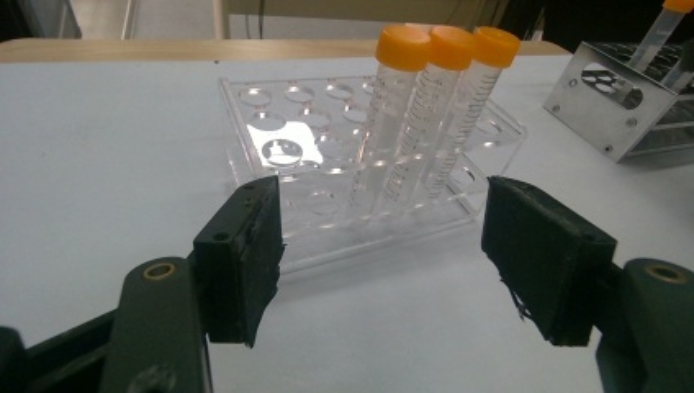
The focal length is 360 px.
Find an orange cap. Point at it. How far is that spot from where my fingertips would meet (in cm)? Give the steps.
Where the fingertips would meet: pixel (379, 216), depth: about 11.2 cm
Orange cap: pixel (403, 46), depth: about 13.3 cm
Forward = object depth - fingertip depth = 13.3 - 11.2 = 2.1 cm
Right of the fingertips: about 1.1 cm
Down from the fingertips: about -6.3 cm
Total distance = sqrt(forward^2 + right^2 + down^2) = sqrt(2.1^2 + 1.1^2 + (-6.3)^2) = 6.7 cm
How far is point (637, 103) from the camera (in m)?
0.32
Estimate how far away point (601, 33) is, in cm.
115.9
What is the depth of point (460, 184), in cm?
23.8
